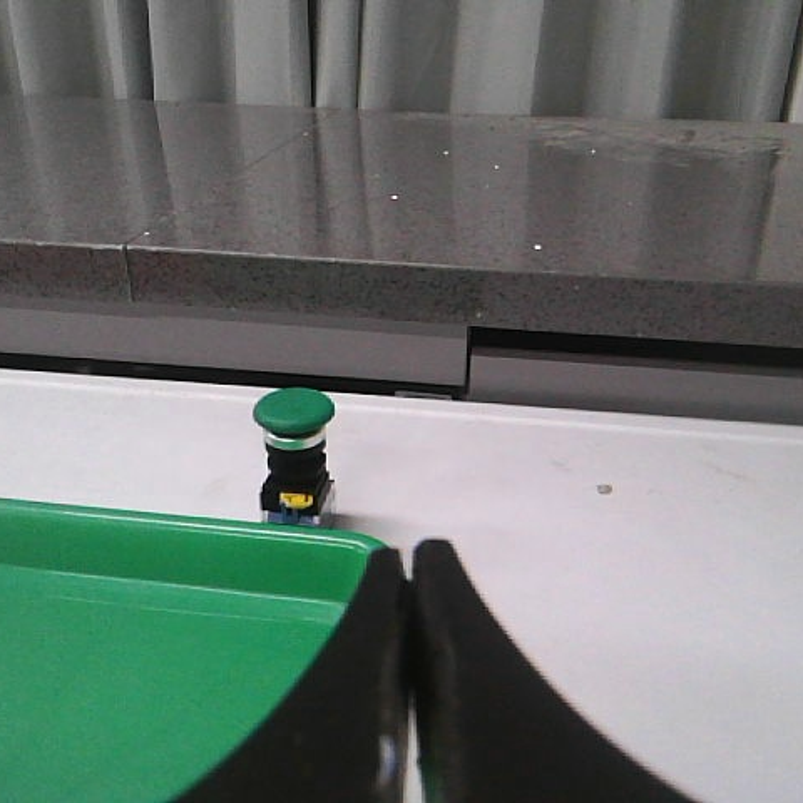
What planar nudge makes the fingers point straight at the green tray at pixel (71, 653)? In m, please. -> left 0.144, then down 0.159
How long is a straight line from the fingertips to the green button at pixel (291, 410)? In m, please. Number only. -> 0.276
How far does the TCP still need to travel forward to reach the level of the green tray at pixel (71, 653)? In m, please. Number only. -> 0.189
